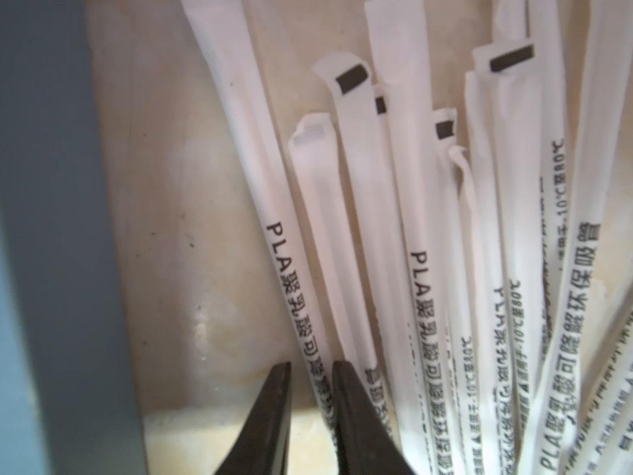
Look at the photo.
Camera-to-surface at (158, 317) range? Answer in meters.
The depth is 0.086 meters.
Say how far the surface at (551, 104) is from the surface at (223, 105). Answer in meters.
I get 0.101 meters.
In this image, which is closer: the surface at (595, 449) or the surface at (607, 32)?
That would be the surface at (607, 32).
If I'm looking through this camera, how far away is the surface at (206, 211)? Answer in meters.
Roughly 0.083 meters from the viewpoint.
